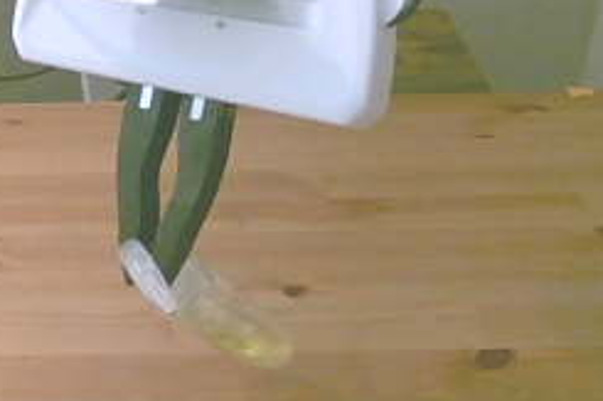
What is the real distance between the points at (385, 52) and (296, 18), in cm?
4.3
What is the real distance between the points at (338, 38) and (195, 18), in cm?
7.3
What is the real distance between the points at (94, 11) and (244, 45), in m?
0.09
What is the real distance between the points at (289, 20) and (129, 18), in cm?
8.6
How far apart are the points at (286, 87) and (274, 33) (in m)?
0.03
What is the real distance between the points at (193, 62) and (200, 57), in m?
0.004
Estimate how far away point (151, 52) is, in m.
0.47
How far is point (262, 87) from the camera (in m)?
0.44
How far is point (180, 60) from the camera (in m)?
0.46
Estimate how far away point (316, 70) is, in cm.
42.9
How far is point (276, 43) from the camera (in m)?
0.44
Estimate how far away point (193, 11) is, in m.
0.46
